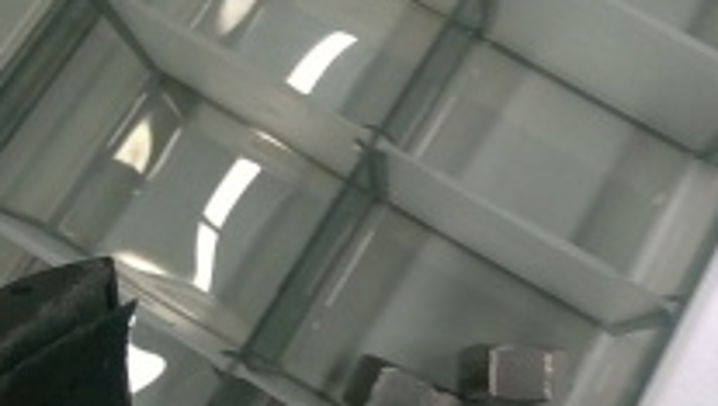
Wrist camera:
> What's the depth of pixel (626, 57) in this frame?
15.9 centimeters
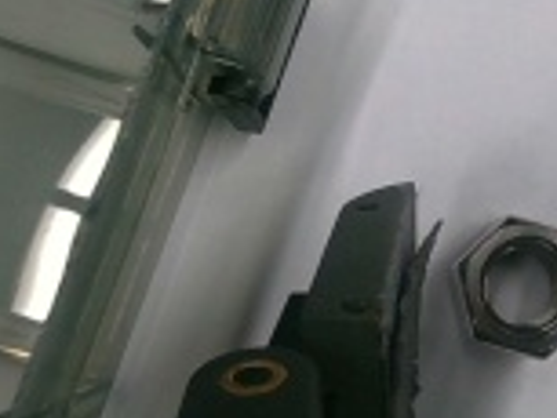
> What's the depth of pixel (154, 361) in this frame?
13.4 centimeters
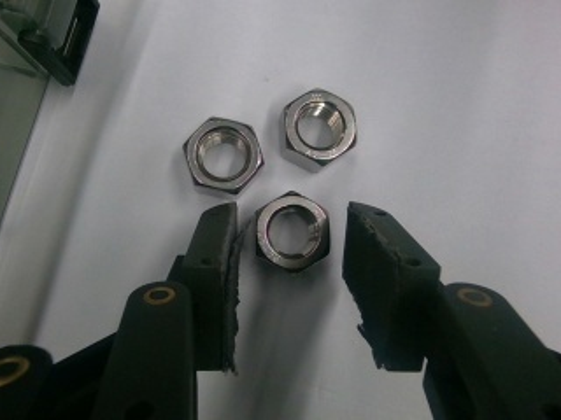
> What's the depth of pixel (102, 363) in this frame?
6.1 centimeters
